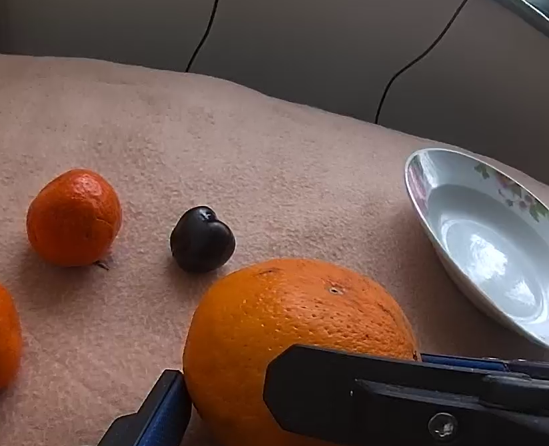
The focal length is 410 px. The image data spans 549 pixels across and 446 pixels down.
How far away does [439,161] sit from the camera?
272 millimetres

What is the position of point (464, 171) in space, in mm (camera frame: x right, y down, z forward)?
(140, -41, 282)

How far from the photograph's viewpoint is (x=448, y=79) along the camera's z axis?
471mm

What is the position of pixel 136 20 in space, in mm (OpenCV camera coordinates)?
(-149, -218, 383)

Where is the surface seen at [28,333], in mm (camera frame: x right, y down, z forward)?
(-90, 36, 125)

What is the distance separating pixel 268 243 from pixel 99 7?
35.2cm

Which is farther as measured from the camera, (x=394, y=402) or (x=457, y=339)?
(x=457, y=339)

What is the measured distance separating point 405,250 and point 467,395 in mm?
173

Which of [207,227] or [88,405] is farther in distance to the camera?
[207,227]

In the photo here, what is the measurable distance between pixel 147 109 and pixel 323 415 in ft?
0.751

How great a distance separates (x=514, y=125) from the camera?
529 mm

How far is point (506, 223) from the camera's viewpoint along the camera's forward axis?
10.89 inches

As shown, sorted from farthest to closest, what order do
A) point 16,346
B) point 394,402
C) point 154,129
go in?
point 154,129 → point 16,346 → point 394,402

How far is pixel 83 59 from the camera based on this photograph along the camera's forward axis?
0.284m

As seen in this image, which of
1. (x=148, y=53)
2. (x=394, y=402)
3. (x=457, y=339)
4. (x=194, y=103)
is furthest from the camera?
(x=148, y=53)

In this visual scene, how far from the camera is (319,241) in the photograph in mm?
208

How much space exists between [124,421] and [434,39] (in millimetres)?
495

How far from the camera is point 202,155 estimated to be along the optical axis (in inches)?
9.04

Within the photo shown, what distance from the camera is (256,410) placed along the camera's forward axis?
8.6 cm

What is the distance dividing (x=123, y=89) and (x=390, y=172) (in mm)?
199

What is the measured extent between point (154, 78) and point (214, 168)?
0.116 metres

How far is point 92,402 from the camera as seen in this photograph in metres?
0.114
